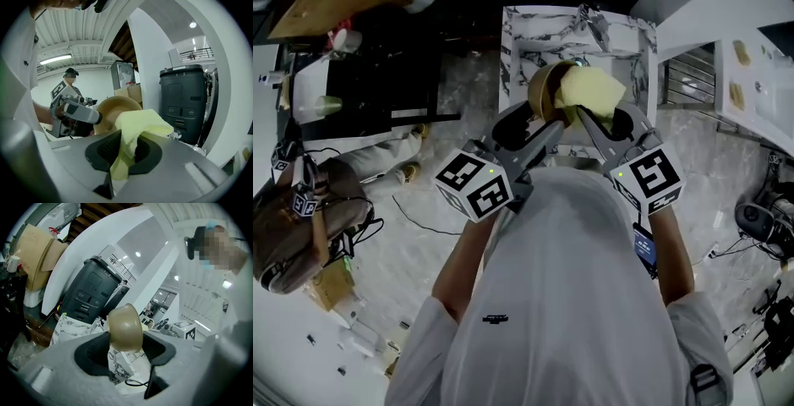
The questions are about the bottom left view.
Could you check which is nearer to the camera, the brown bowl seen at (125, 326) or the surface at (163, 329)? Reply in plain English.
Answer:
Out of the brown bowl seen at (125, 326) and the surface at (163, 329), closest to the camera is the brown bowl seen at (125, 326).
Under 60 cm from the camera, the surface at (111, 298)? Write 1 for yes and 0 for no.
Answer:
0
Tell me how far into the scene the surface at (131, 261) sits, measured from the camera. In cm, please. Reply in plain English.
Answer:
The surface at (131, 261) has a depth from the camera of 493.6 cm.
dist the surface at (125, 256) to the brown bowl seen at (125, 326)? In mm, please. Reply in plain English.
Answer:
Between the surface at (125, 256) and the brown bowl seen at (125, 326), the distance is 6261 mm.
